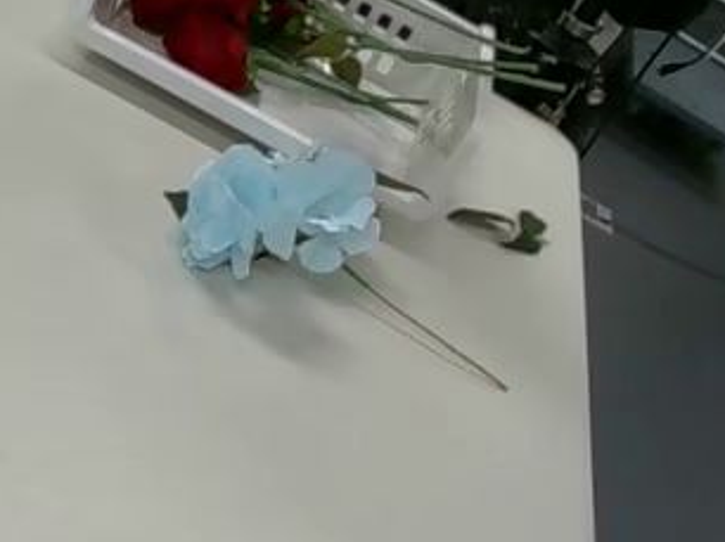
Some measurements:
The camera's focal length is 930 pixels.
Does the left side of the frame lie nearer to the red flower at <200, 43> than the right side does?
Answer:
Yes.
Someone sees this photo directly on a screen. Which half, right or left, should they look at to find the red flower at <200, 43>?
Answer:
Left.
